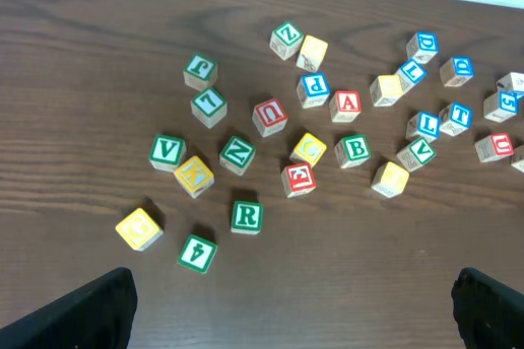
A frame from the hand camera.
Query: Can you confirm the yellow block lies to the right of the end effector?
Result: no
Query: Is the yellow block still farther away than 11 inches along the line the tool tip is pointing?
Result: no
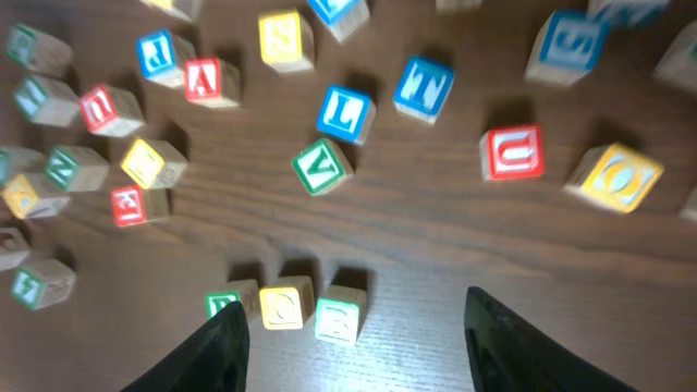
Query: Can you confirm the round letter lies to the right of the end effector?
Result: yes
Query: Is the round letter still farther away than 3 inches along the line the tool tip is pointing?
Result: yes
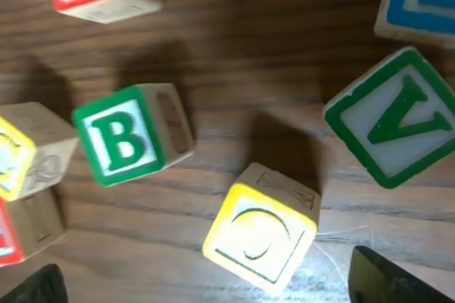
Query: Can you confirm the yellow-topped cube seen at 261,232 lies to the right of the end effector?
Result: yes
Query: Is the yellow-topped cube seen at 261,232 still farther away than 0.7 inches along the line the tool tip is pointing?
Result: yes
